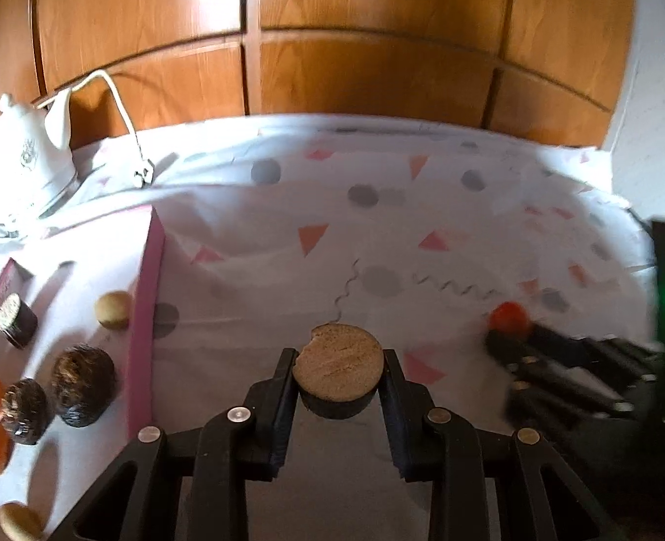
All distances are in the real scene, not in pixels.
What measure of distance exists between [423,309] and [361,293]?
43mm

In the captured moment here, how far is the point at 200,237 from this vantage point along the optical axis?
23.1 cm

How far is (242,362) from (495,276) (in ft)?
0.653

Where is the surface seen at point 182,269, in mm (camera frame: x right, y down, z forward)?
(-111, -1, 204)

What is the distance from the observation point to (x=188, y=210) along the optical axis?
0.250 metres

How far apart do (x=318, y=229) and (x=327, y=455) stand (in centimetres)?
17.5

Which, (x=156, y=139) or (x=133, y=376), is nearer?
(x=133, y=376)

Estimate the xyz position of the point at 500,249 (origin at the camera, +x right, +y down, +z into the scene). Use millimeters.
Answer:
(154, -20, 247)

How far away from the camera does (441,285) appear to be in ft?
0.695

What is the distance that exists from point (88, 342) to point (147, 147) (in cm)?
32.3

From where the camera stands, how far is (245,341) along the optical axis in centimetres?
16.7

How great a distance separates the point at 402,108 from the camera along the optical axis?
0.412 meters

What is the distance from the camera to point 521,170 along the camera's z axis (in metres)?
0.321

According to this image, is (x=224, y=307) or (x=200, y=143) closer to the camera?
(x=224, y=307)

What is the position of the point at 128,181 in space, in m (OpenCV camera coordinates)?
(-0.259, -0.114, 0.307)

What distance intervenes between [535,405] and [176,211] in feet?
0.969

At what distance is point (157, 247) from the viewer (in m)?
0.200

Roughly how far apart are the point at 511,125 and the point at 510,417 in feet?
1.741

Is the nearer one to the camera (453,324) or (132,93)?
(453,324)

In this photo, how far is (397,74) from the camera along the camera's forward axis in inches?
14.72

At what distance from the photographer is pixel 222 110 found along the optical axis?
38.1cm

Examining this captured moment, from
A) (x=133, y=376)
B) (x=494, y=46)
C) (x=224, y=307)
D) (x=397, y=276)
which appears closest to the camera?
(x=133, y=376)

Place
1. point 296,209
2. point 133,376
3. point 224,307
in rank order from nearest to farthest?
1. point 133,376
2. point 224,307
3. point 296,209
